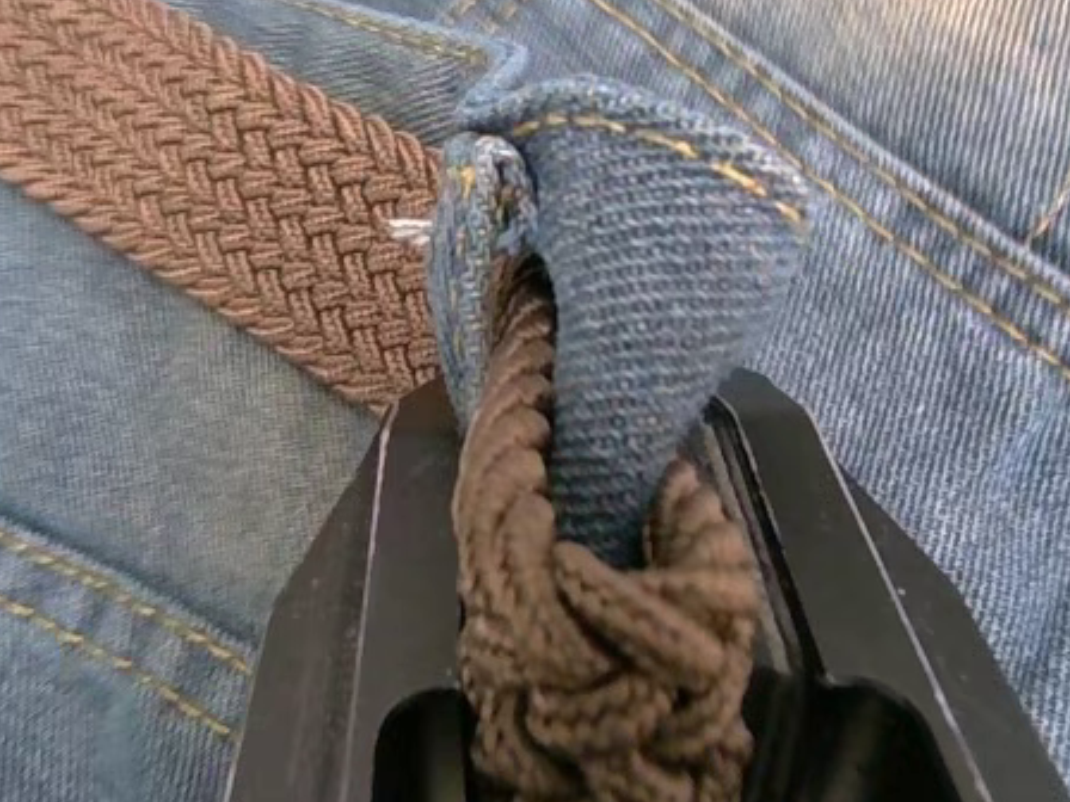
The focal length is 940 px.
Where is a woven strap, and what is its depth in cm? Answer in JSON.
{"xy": [213, 168], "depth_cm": 10.5}
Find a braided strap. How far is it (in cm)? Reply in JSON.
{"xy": [600, 671], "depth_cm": 5.5}
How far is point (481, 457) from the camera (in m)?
0.063
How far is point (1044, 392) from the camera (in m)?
0.098
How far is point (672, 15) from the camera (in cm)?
12.1
